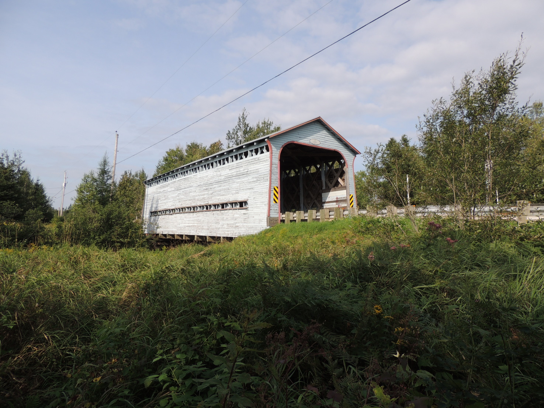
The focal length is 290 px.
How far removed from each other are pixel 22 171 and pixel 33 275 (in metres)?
21.2

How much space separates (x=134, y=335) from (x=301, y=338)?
171cm

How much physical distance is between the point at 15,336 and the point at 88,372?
3.34ft

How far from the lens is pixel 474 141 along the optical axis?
6570 mm

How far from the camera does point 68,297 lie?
386cm

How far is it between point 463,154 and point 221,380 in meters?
6.91

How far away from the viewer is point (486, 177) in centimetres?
631

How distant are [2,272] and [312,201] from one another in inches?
589

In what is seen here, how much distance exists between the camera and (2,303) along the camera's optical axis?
314 cm

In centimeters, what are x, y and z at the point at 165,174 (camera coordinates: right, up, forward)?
(-861, 240, 2369)

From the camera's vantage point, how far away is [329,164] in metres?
17.4

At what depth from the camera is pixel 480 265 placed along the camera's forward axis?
4609 mm

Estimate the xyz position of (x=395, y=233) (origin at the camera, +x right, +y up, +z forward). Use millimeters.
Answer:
(3489, -828, 8281)

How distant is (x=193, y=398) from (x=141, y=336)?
1.15 m

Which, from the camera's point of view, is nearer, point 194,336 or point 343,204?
point 194,336

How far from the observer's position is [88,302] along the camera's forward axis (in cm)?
378

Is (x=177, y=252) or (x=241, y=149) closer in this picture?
(x=177, y=252)

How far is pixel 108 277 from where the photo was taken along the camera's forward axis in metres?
4.97

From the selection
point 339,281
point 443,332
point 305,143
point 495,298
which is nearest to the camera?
point 443,332

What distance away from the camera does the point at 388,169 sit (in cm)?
928

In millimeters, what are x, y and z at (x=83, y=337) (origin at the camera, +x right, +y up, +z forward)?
(-1989, -1410, 3102)

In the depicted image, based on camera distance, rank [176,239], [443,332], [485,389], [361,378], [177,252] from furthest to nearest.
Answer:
[176,239] → [177,252] → [443,332] → [361,378] → [485,389]

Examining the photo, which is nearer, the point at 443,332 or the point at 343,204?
the point at 443,332
